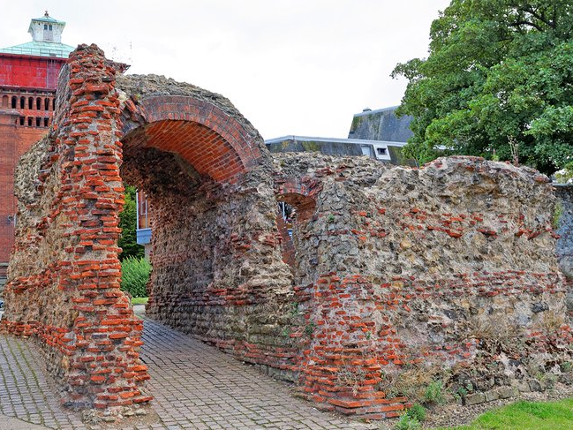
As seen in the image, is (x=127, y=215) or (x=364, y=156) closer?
(x=364, y=156)

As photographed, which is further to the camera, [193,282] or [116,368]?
[193,282]

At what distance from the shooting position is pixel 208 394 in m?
8.36

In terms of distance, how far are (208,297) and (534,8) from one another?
13.6 metres

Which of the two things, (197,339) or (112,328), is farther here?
(197,339)

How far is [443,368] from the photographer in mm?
8235

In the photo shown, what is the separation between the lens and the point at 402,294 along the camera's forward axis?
27.4ft

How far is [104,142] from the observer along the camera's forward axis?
28.0 ft

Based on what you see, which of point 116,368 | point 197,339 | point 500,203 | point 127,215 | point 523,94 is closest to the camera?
point 116,368

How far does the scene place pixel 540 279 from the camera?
10048mm

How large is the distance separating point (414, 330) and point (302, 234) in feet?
6.98

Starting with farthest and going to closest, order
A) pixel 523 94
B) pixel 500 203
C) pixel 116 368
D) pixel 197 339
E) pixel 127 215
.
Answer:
1. pixel 127 215
2. pixel 523 94
3. pixel 197 339
4. pixel 500 203
5. pixel 116 368

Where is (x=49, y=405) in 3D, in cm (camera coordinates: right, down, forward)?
(-306, 247, 756)

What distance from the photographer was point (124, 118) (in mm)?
10325

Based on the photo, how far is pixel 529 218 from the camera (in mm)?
10305

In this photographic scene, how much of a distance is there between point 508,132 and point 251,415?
12414 millimetres

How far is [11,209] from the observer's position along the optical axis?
36716mm

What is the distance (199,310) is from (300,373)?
14.4 feet

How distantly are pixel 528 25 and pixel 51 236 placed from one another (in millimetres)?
15834

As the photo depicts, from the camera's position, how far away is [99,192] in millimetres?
8303

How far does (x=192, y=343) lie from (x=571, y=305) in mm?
11246

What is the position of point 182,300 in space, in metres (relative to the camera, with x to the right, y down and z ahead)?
(-2.37, 1.94, 13.27)

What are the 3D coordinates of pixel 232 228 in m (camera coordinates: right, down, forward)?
(-1.07, 0.26, 11.58)
